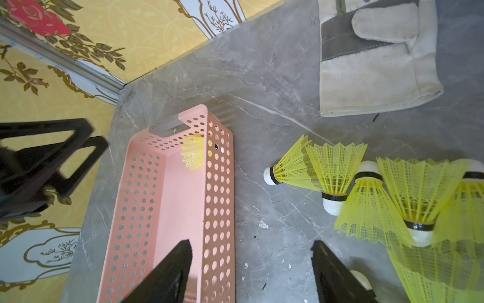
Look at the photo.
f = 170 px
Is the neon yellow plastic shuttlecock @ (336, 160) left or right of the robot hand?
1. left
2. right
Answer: 2. right
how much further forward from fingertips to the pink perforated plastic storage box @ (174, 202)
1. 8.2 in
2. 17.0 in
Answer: 1. 8.2 in
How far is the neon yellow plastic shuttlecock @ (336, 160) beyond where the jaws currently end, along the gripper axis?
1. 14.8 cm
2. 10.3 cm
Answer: 2. 10.3 cm
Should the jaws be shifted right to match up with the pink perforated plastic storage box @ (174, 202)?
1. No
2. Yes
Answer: 1. No
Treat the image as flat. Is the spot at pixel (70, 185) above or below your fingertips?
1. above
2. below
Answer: 1. above
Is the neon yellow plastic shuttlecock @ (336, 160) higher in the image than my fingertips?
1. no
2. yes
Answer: 2. yes
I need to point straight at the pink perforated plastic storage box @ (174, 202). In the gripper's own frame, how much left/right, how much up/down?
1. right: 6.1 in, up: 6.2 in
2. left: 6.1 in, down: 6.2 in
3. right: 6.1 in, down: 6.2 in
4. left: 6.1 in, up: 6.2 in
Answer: 2. left: 6.1 in, down: 6.2 in
